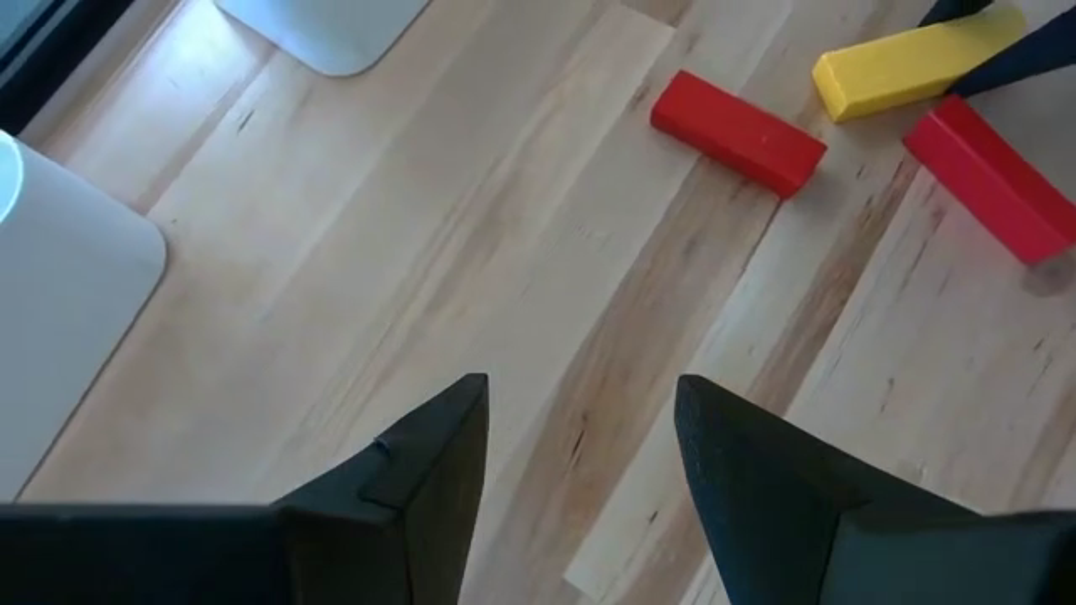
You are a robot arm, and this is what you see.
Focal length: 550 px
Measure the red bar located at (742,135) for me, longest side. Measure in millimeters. 76mm or so.
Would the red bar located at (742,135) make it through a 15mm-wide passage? Nope
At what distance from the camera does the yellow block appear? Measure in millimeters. Roughly 242mm.
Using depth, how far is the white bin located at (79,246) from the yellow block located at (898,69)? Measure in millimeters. It comes to 358mm.
